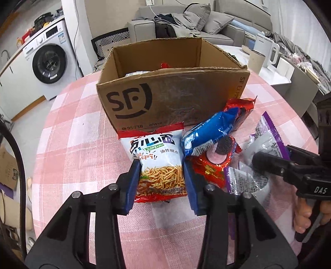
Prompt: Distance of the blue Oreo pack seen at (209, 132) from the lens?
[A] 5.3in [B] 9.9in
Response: [A] 5.3in

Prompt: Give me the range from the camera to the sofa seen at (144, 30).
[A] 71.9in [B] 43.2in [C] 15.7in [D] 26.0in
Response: [B] 43.2in

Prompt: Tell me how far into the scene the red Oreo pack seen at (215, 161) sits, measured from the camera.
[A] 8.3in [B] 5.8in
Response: [B] 5.8in

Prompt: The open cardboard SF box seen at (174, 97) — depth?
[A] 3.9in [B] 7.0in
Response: [B] 7.0in

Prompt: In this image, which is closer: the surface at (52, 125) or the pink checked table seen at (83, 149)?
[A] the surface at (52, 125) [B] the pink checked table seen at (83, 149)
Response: [B] the pink checked table seen at (83, 149)

